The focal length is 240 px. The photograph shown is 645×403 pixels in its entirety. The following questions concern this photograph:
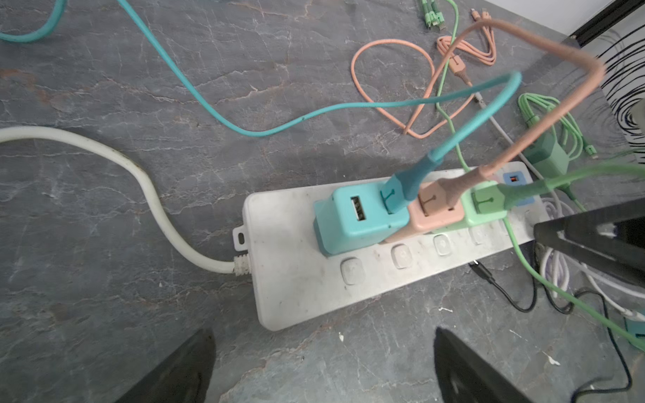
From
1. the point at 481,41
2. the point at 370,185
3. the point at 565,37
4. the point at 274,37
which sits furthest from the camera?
the point at 565,37

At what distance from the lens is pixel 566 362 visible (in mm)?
236

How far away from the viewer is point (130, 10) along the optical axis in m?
0.175

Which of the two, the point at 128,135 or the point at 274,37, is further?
the point at 274,37

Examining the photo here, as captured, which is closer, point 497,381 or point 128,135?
point 497,381

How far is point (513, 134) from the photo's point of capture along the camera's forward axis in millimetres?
329

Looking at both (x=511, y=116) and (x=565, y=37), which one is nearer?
(x=511, y=116)

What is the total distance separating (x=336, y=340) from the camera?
17.0 cm

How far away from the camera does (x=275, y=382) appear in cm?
15.1

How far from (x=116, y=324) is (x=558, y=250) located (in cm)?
34.6

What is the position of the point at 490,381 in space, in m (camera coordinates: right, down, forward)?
(0.047, 0.047, 0.065)

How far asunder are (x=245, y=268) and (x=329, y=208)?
0.067 m

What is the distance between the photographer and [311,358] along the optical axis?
6.36 inches

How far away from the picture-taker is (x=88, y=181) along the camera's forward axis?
150 millimetres

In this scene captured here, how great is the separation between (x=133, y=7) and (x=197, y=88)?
0.081 m

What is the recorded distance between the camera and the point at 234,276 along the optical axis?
0.528ft

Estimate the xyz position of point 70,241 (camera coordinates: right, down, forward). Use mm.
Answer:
(-146, 22, 138)

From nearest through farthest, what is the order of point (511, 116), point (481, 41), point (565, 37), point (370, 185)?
point (370, 185), point (511, 116), point (481, 41), point (565, 37)

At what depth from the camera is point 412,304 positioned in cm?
19.9

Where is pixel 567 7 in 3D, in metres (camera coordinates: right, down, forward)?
(0.513, -0.380, 0.493)

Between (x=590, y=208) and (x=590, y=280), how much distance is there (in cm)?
11.8

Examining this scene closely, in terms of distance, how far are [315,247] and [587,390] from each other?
1.053 ft

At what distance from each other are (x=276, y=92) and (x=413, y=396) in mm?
258
